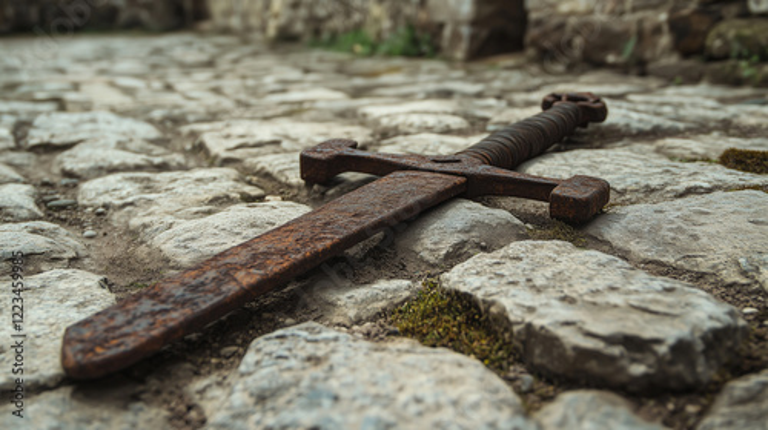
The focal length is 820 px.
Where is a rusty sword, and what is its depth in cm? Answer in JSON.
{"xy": [338, 232], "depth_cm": 45.8}
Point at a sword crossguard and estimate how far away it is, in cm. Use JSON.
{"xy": [489, 162], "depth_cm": 55.7}
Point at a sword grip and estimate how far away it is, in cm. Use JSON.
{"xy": [538, 129], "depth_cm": 61.2}
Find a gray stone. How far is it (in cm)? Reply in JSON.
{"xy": [601, 318], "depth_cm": 39.3}
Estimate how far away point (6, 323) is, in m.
0.423
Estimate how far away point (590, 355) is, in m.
0.379
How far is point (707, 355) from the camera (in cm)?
37.9
